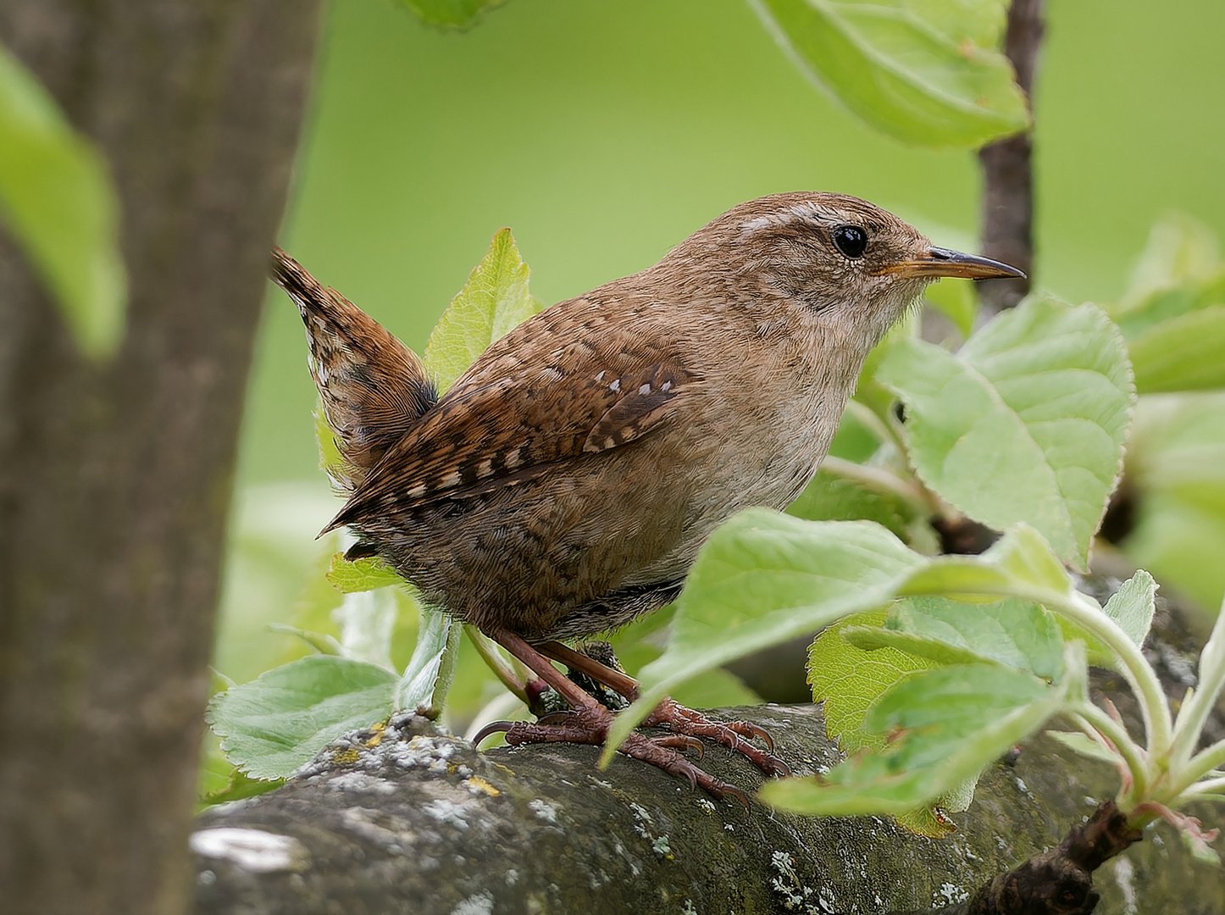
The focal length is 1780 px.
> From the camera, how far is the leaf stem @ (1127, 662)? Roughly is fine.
Depth: 7 inches.
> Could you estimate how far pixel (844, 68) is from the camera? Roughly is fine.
Maybe 8 inches.
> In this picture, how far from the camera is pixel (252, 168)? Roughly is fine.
The depth is 5 inches.
